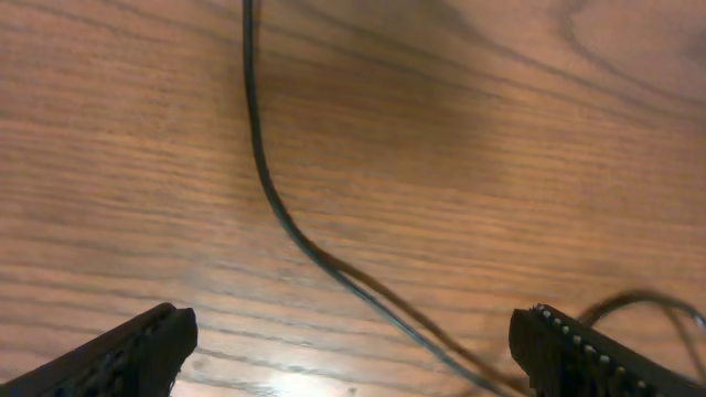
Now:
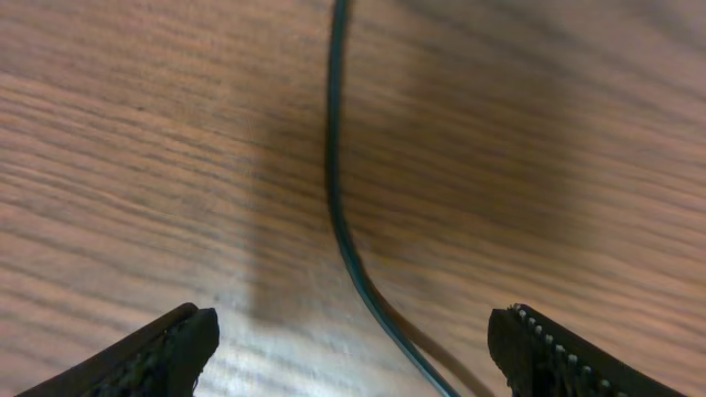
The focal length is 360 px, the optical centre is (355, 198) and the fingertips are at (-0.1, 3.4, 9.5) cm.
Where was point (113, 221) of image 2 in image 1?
[102, 217]
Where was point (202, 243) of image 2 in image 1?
[175, 223]
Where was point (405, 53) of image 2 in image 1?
[304, 49]
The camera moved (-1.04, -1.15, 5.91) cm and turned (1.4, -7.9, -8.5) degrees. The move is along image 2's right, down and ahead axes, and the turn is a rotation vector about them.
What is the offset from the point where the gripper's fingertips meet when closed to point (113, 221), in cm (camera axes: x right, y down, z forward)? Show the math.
Match in image 1: (102, 217)
Lens distortion: small
With the camera's turn undone = (102, 217) rotated by (-1.4, 7.9, 8.5) degrees = (169, 193)
Parallax in x = 169 - 113 = 56 px
Pixels from centre = 169 - 355 = -186 px
Depth = (focal length * move right - pixels from centre * move ahead) / parallax = (360 * (-1.04) - (-186) * 5.91) / 56 = (-374.4 - (-1099.26)) / 56 = 724.86 / 56 = 12.9 cm
Right of the camera ~ -8.8 cm
Down from the camera ~ 0.8 cm
Offset = (right, down, depth) - fingertips = (-8.8, 0.8, 12.9) - (-0.1, 3.4, 9.5) = (-8.7, -2.6, 3.4) cm
Between the fingers? no
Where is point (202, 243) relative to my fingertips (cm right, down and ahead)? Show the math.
Match in image 1: (175, 223)
Lens distortion: small
With the camera's turn undone = (175, 223) rotated by (-1.4, 7.9, 8.5) degrees = (231, 208)
Parallax in y = 208 - 243 = -35 px
Pixels from centre = 208 - 198 = 10 px
Depth = (focal length * move down - pixels from centre * move ahead) / parallax = (360 * (-1.15) - 10 * 5.91) / (-35) = (-414 - 59.1) / (-35) = -473.1 / (-35) = 13.5 cm
Right of the camera = (x - centre x) * depth / focal length = (202 - 355) * 13.5 / 360 = -5.7 cm
Down from the camera = (y - centre y) * depth / focal length = (243 - 198) * 13.5 / 360 = 1.7 cm
Offset = (right, down, depth) - fingertips = (-5.7, 1.7, 13.5) - (-0.1, 3.4, 9.5) = (-5.6, -1.7, 4.0) cm
Between the fingers? no
